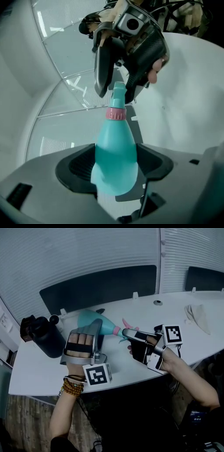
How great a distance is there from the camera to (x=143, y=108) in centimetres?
42.3

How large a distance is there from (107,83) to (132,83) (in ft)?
0.123

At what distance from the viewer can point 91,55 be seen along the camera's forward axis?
115.9 centimetres

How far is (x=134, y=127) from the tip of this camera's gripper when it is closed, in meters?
0.479

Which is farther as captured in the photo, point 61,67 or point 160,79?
point 61,67

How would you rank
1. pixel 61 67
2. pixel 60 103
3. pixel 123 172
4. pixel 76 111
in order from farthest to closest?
pixel 61 67 → pixel 60 103 → pixel 76 111 → pixel 123 172

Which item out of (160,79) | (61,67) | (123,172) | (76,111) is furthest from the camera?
(61,67)

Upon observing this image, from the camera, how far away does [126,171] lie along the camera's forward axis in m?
0.066

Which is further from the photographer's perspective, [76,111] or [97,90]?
[76,111]

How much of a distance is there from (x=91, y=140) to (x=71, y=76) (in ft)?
5.670

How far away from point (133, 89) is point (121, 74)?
1.161m

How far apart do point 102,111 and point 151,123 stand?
521mm

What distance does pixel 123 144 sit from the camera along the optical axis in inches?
2.83

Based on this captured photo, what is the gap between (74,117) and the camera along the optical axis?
745 mm

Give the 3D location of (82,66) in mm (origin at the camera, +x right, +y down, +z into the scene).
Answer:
(-711, -1098, 1337)

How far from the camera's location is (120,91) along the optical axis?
80 millimetres

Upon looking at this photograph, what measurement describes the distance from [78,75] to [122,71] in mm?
1119

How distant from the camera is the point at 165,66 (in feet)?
0.517

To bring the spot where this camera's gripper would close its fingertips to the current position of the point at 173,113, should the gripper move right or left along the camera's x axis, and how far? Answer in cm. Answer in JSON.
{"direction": "right", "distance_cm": 18.7}

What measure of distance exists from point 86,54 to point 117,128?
1739 millimetres

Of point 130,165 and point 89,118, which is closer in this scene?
point 130,165

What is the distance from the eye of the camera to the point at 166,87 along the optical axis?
18.3 cm

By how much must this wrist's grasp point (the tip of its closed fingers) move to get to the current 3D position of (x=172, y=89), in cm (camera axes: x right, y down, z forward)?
(17.8, -12.7, 4.8)

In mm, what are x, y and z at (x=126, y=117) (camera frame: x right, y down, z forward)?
(143, 48, 612)

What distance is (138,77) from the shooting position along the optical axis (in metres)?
0.086

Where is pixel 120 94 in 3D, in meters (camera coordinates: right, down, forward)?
(0.010, -0.022, 0.080)

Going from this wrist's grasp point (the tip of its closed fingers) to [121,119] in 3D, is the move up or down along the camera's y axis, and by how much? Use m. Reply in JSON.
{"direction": "up", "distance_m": 0.044}
